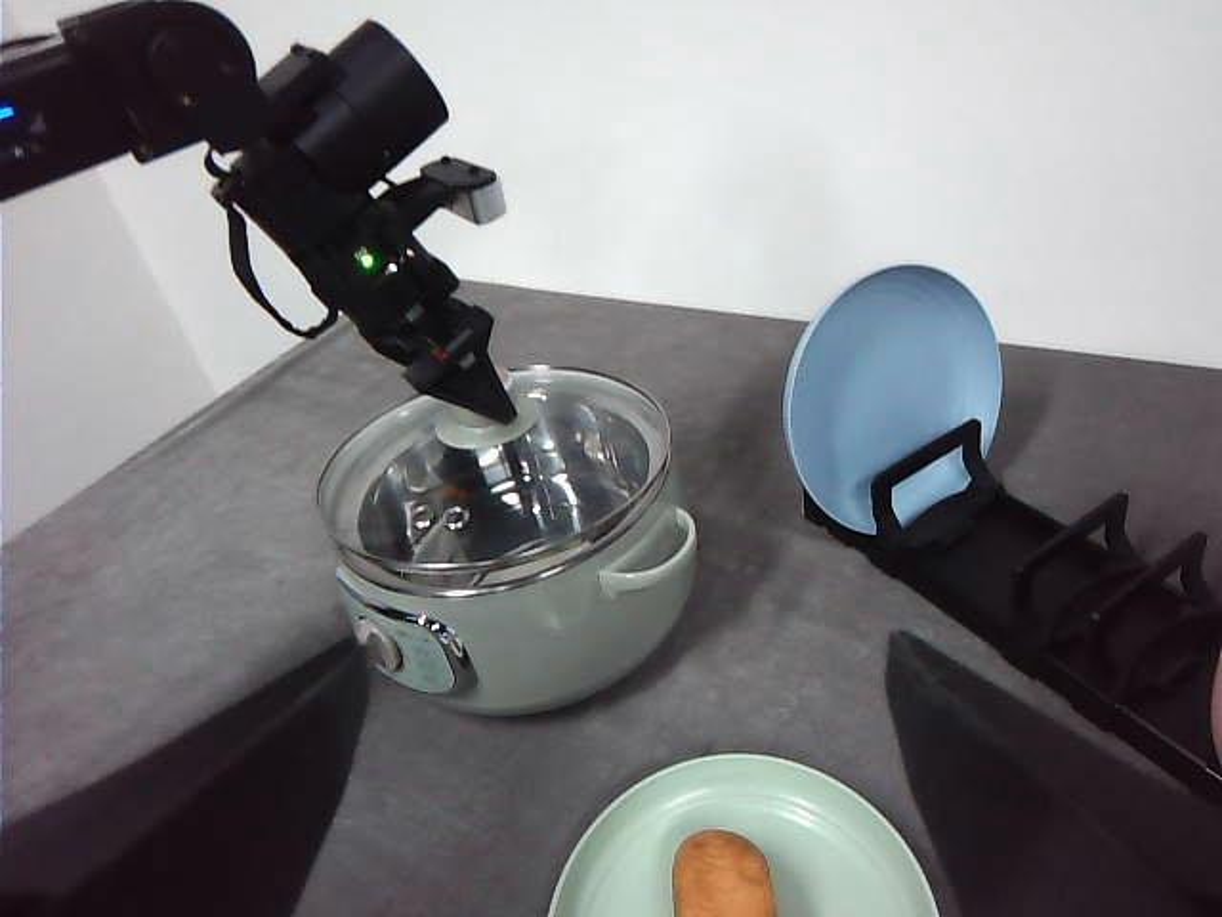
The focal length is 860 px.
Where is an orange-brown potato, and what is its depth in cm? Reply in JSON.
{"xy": [718, 877], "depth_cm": 43.2}
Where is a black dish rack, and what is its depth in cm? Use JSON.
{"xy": [1051, 581], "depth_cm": 59.3}
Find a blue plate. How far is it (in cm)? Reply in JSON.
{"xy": [898, 363], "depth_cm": 65.4}
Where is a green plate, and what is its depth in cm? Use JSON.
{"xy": [837, 858], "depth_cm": 47.7}
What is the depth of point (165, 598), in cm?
75.7
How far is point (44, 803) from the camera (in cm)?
60.4
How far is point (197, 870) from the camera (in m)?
0.082
